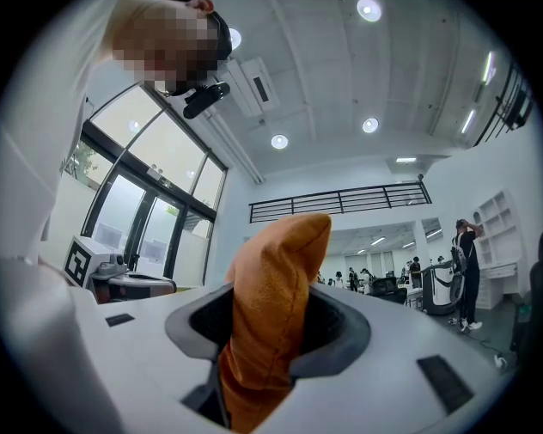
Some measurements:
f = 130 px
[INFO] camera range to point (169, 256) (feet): 6.9
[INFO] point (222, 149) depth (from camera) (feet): 11.6
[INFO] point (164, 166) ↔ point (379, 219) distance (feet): 17.5
